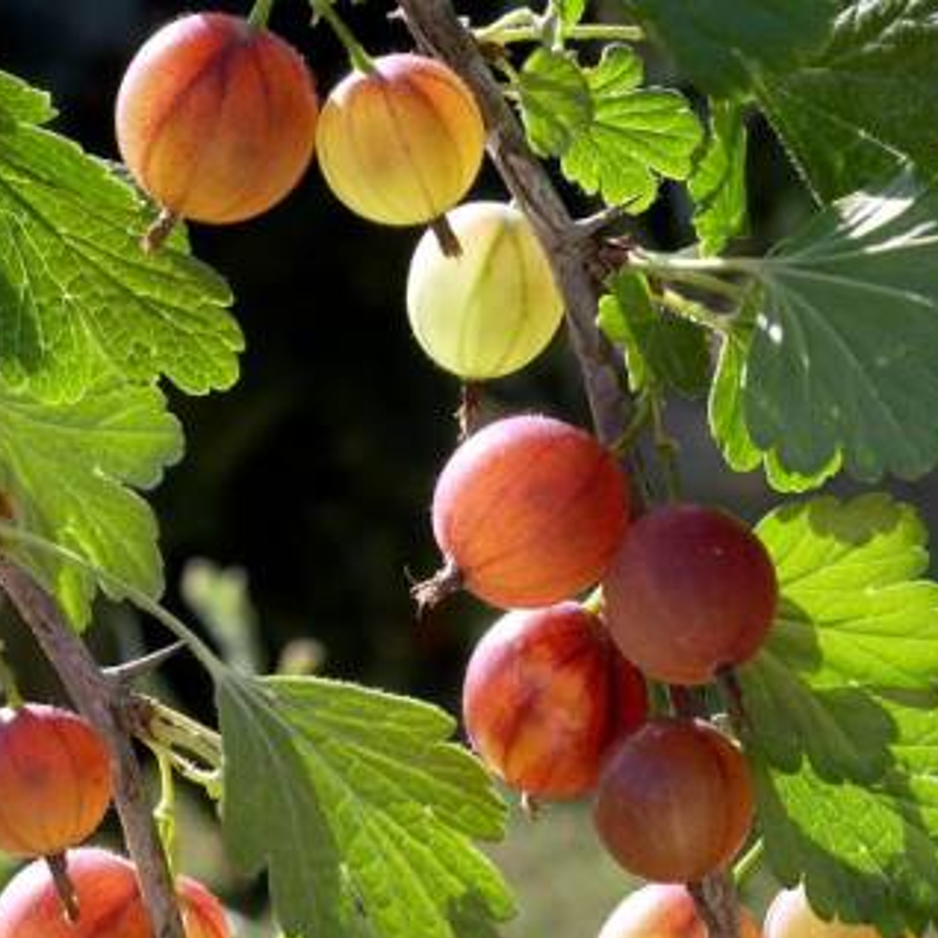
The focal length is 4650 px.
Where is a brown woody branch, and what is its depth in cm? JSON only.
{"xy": [148, 856], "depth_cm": 45.0}
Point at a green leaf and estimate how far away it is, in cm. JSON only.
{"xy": [57, 246], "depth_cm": 45.9}
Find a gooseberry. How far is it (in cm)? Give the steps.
Pixel: (216, 119)
Edges: (207, 13), (225, 219)
Size in the image = √((225 - 207)² + (219 - 13)²) = 207 px
Physical size ≈ 2.0 cm
Depth = focal length · physical size / size in the image = 4650 · 2.0 / 207 = 44.9 cm
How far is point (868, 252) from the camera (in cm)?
42.7
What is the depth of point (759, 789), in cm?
45.2
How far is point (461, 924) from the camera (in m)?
0.45
